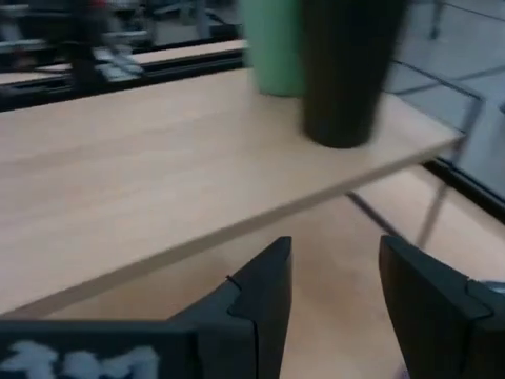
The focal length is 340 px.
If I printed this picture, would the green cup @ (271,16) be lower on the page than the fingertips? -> no
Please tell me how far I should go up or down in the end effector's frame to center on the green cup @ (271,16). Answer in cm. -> up: 9
